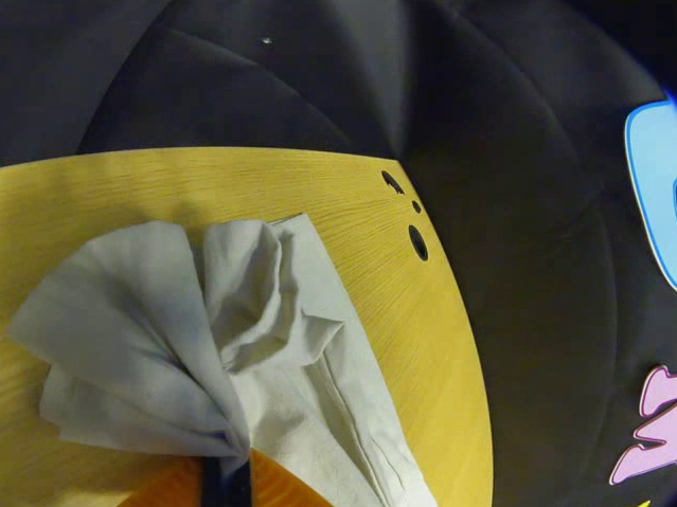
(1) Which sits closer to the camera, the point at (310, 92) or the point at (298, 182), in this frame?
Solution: The point at (298, 182), by the look of it.
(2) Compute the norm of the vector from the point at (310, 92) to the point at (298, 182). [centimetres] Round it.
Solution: Straight line: 31 centimeters.
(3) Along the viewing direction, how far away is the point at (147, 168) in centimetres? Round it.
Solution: About 16 centimeters.
